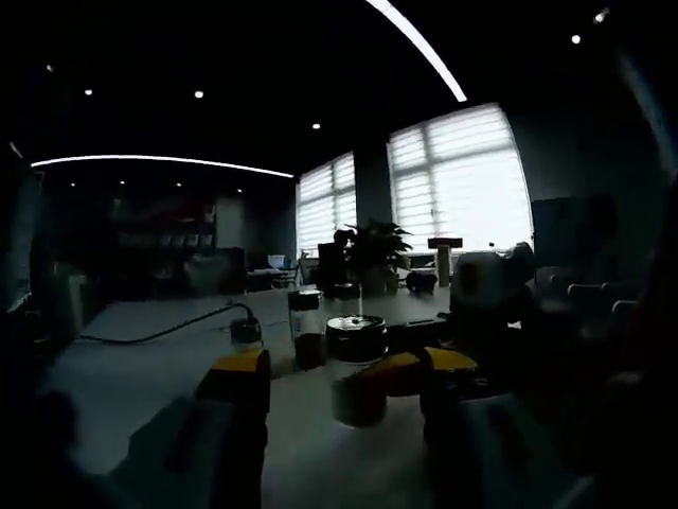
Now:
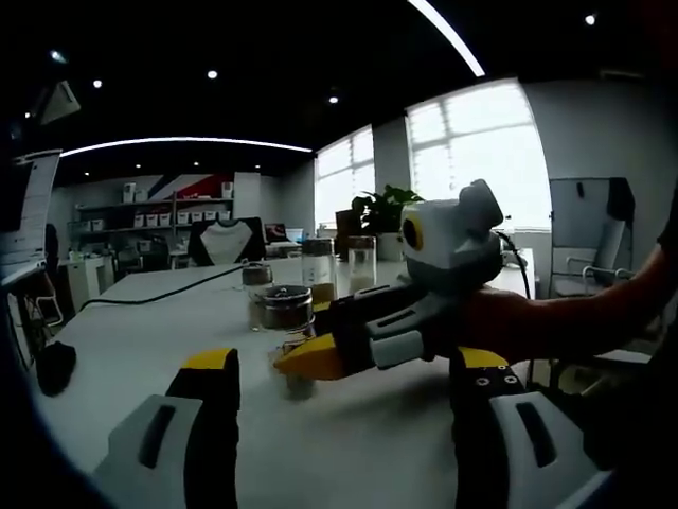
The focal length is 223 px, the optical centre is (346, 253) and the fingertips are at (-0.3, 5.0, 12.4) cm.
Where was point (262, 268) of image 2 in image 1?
[250, 326]
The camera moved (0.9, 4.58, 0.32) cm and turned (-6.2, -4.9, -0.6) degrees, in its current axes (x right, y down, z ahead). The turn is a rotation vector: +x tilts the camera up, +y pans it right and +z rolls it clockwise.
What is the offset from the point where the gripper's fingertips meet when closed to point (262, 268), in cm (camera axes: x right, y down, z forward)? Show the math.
In image 1: (250, 326)
Lens distortion: too large to triangulate
Depth ≈ 28.5 cm
Right of the camera ≈ -11.4 cm
Down from the camera ≈ 2.0 cm
Offset = (right, down, depth) - fingertips = (-11.4, 2.0, 28.5) - (-0.3, 5.0, 12.4) = (-11.1, -3.0, 16.1) cm
Between the fingers? no
